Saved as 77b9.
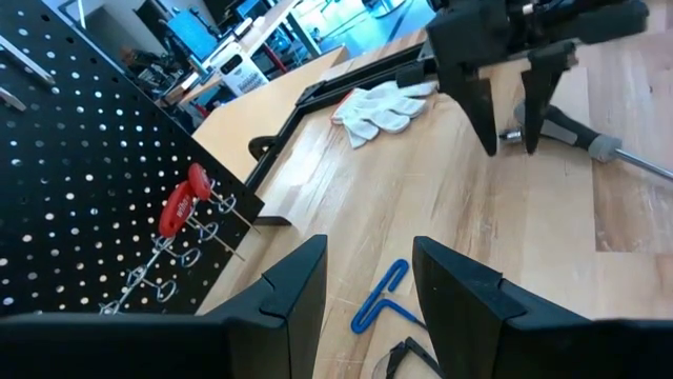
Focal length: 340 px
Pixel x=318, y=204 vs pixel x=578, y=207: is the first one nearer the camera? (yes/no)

no

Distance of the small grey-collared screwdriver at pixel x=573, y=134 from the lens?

29.3 centimetres

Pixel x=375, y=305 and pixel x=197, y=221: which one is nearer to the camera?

pixel x=375, y=305

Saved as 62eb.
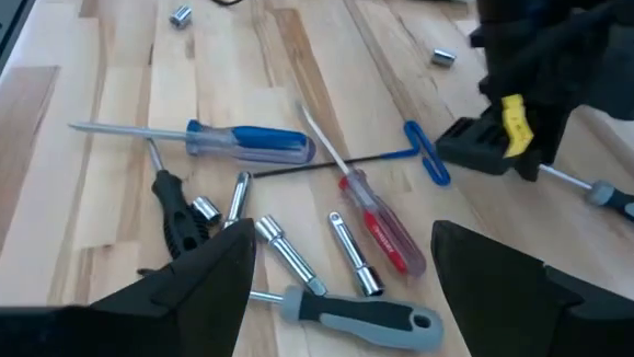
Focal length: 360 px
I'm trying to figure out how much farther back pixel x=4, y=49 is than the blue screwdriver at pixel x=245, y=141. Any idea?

6.8 centimetres

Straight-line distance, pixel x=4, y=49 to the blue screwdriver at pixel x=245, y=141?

29.5 centimetres

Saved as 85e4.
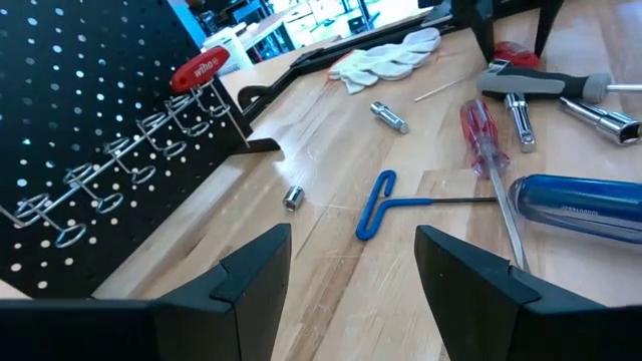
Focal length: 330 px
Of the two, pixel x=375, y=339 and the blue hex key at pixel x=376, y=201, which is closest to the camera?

pixel x=375, y=339

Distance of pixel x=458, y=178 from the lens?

25.6 centimetres

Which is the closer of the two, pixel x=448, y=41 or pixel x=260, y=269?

pixel x=260, y=269

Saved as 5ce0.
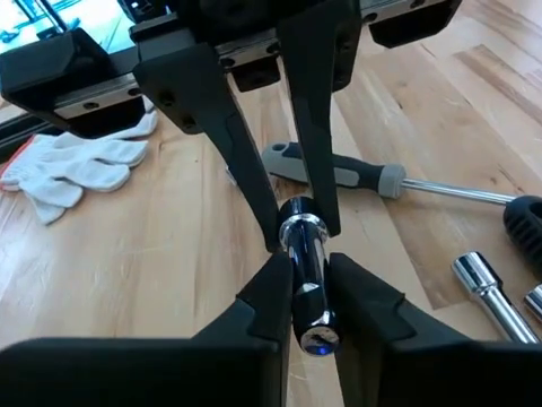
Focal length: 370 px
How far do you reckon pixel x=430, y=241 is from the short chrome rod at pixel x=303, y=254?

13.6 centimetres

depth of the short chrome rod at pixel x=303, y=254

10.2 centimetres

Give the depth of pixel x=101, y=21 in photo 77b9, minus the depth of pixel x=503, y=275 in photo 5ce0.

338.5 centimetres

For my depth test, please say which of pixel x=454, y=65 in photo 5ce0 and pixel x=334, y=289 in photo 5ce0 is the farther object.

pixel x=454, y=65 in photo 5ce0

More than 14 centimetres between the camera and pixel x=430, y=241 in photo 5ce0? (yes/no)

yes

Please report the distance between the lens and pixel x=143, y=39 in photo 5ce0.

13.6 centimetres

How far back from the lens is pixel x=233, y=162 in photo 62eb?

30.9 centimetres

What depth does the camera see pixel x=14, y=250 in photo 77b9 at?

30.8 centimetres

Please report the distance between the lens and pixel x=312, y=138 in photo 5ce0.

13.3 centimetres

